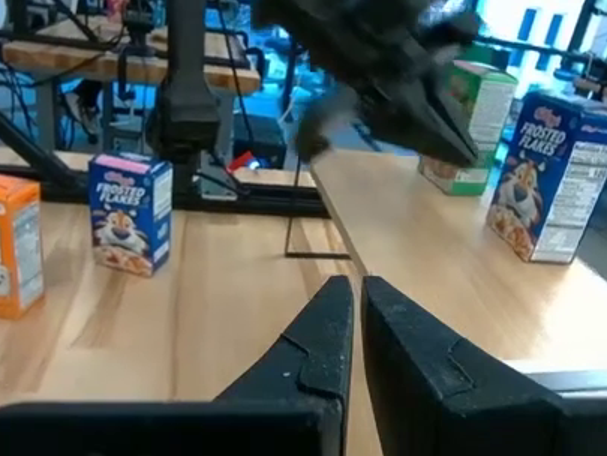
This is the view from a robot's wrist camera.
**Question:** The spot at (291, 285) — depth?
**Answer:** Roughly 56.7 cm from the viewpoint.

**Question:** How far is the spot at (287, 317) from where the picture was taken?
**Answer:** Around 51.4 cm.

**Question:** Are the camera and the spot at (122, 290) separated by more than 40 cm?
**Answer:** yes

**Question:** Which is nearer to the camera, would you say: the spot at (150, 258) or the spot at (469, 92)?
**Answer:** The spot at (469, 92) is nearer.

